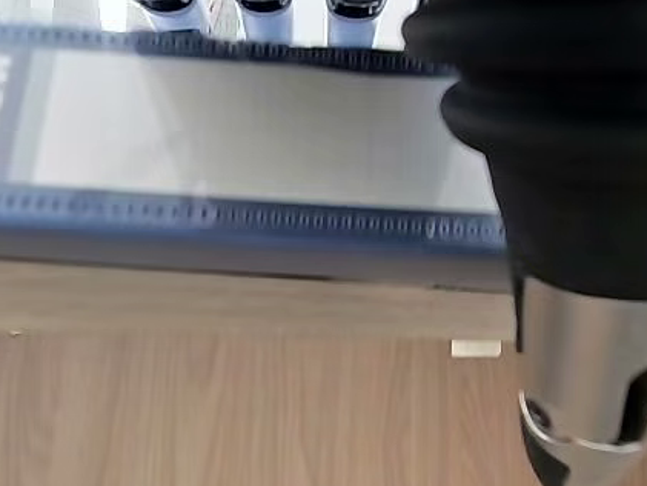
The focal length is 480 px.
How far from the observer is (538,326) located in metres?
0.069

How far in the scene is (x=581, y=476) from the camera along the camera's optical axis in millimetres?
82

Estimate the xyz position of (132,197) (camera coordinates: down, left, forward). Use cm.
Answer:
(-0.9, 3.7, 9.3)

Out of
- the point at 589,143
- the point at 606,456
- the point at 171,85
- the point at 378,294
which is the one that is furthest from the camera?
the point at 378,294

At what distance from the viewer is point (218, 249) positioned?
0.319ft

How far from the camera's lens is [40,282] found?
0.355 ft

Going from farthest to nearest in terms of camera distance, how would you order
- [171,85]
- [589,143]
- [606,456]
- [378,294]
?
[378,294] > [171,85] > [606,456] > [589,143]

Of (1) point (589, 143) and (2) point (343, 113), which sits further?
(2) point (343, 113)

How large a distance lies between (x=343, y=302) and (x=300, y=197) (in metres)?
0.037

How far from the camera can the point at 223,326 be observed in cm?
13.1

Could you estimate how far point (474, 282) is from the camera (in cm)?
10.7

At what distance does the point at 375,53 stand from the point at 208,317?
3.03 inches

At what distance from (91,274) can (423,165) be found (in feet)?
0.254

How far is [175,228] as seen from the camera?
0.093 metres

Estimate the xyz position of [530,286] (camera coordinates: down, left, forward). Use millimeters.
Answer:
(6, -28, 67)

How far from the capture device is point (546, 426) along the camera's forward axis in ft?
0.255

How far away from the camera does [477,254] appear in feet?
0.320

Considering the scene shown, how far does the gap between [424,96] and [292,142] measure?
3.4 cm

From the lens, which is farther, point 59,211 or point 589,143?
point 59,211

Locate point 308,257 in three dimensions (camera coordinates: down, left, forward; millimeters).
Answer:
(3, 3, 100)

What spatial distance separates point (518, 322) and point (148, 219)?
6.8 centimetres

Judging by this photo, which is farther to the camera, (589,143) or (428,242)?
(428,242)
